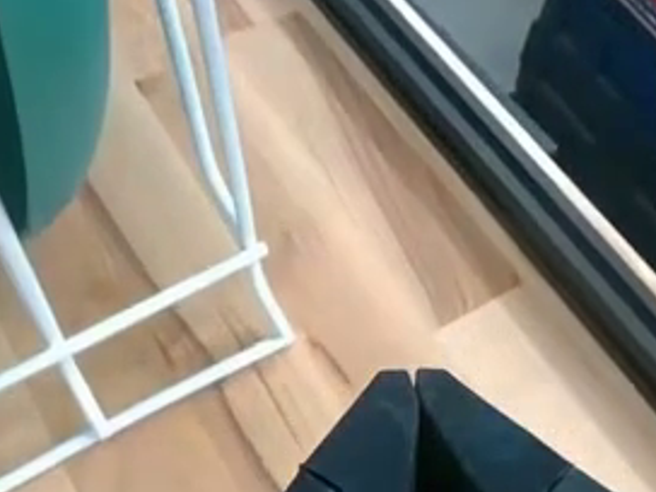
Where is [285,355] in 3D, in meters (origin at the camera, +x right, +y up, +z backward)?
(-0.015, -0.039, -0.276)

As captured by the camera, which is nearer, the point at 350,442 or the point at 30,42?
the point at 350,442

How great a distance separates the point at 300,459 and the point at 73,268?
10.9cm

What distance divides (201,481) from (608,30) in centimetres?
106.0

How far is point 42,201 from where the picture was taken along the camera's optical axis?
0.665ft

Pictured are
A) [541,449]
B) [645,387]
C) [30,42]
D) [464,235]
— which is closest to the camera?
[541,449]

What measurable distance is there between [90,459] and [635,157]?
107.9 centimetres

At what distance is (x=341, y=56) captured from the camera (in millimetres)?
361

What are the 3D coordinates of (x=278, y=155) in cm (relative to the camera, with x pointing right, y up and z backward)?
(-2.0, 3.7, -32.6)

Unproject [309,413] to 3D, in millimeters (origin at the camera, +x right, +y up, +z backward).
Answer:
(-6, -57, -264)

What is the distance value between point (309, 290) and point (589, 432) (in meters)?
0.11

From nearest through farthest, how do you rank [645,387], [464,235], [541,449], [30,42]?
[541,449] < [30,42] < [645,387] < [464,235]

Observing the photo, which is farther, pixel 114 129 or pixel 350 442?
pixel 114 129

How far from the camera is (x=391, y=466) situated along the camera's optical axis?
0.244ft

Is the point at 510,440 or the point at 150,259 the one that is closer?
the point at 510,440

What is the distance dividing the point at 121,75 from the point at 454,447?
0.974ft

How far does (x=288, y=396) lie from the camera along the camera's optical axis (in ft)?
0.88

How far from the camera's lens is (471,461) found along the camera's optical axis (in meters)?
0.07

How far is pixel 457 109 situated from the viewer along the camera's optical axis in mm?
329

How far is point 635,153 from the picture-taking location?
1.16 metres

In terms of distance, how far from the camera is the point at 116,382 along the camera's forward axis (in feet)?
0.87

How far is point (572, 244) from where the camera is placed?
0.964 feet

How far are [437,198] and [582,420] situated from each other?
105 mm
